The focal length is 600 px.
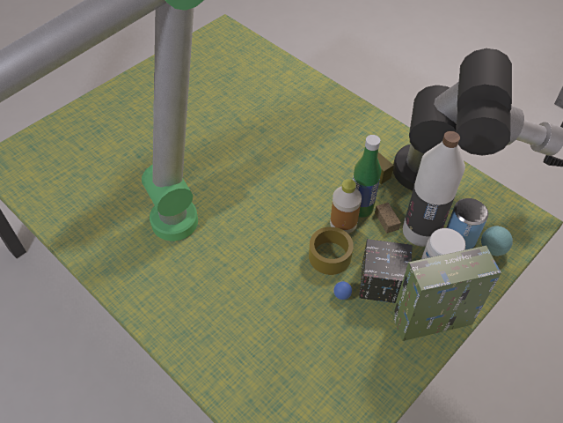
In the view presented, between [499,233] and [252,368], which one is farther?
[499,233]

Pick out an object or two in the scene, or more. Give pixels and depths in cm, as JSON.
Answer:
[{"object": "box", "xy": [387, 218], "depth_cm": 138.1}, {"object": "bottle", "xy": [346, 206], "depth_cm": 130.9}, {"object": "ball", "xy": [497, 241], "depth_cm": 130.4}]

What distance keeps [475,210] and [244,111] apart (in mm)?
681

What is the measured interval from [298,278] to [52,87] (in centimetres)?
192.8

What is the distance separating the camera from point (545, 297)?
208.3 centimetres

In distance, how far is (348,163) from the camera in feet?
4.992

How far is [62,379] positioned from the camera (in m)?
1.900

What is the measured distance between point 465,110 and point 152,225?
2.385 ft

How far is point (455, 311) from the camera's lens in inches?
46.04

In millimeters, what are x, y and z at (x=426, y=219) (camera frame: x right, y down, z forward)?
(314, 18, 1289)

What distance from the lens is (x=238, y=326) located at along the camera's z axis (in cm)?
124.3

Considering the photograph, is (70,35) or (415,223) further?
(415,223)

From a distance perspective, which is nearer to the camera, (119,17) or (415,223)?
(119,17)

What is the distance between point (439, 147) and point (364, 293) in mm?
342

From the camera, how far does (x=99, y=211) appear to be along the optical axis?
1424mm

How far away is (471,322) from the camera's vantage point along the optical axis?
1.233 meters

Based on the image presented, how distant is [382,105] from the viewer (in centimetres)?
267.8

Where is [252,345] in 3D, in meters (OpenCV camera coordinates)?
(-0.060, 0.274, 1.217)
